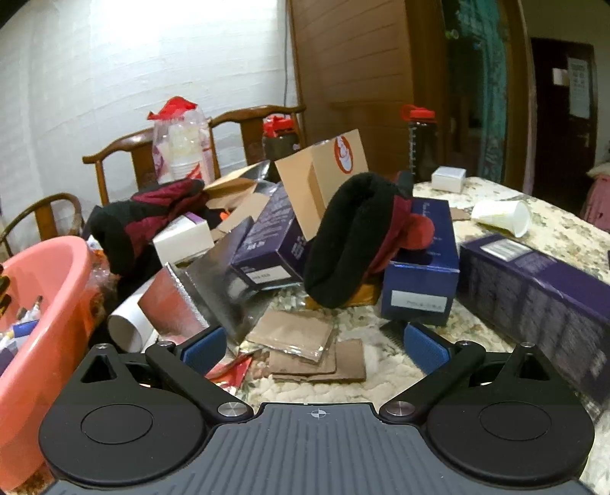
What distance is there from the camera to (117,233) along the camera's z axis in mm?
217

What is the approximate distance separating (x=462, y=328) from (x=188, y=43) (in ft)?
4.976

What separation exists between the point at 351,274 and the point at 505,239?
0.166 metres

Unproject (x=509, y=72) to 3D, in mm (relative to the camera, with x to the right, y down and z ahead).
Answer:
(896, -845, 873)

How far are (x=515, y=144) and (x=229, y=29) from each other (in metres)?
1.549

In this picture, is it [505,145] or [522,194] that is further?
[505,145]

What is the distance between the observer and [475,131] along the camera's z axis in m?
0.998

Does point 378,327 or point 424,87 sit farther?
point 424,87

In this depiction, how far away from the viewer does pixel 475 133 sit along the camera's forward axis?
1002mm

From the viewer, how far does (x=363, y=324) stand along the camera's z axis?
0.816ft

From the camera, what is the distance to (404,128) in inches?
32.51

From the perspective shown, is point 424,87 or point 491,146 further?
point 491,146

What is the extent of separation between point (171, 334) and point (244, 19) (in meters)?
1.570

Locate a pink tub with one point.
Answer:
(46,289)

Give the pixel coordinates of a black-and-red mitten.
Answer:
(351, 243)

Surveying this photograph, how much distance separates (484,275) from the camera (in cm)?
21.5

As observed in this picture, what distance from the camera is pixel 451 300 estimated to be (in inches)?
8.10

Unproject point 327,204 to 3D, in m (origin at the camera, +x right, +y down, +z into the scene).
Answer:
(0.010, -0.041, 0.231)

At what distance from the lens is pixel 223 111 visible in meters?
1.238
